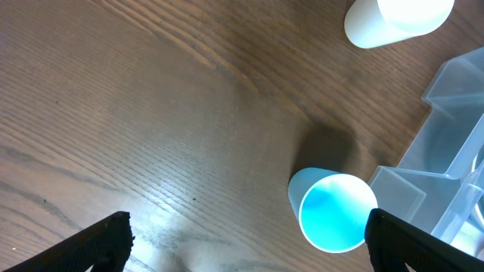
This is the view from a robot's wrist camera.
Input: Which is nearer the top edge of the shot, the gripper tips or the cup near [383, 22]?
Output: The cup near [383, 22].
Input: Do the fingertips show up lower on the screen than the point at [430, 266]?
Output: No.
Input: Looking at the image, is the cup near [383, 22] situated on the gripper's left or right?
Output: Right.
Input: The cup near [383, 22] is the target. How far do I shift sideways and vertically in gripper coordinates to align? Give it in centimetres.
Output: 12.9 cm right / 6.8 cm up.
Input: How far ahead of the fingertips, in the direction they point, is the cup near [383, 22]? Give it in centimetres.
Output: 17.6 cm.
